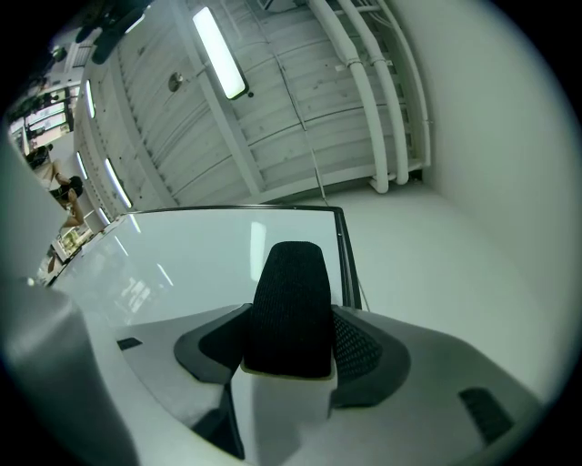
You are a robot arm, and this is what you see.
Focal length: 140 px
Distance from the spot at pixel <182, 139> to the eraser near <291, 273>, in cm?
227.3 cm
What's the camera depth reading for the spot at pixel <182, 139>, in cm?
132.2 cm
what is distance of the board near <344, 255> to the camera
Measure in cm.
19.5 cm
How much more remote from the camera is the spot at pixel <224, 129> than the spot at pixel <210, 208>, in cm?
68.8 cm
